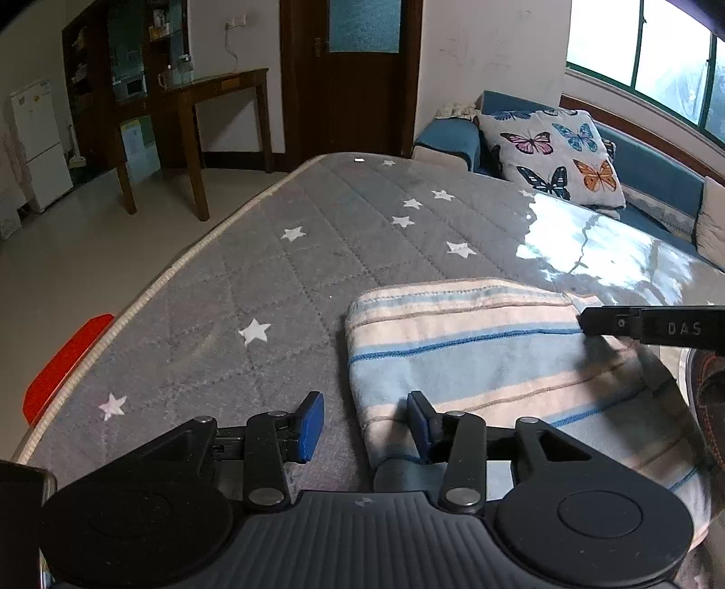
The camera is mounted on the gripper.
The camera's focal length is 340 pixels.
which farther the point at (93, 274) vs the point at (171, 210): the point at (171, 210)
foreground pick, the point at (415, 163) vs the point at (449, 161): the point at (415, 163)
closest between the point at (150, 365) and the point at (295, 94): the point at (150, 365)
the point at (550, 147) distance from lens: 111.8 cm
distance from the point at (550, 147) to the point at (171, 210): 213.7 cm
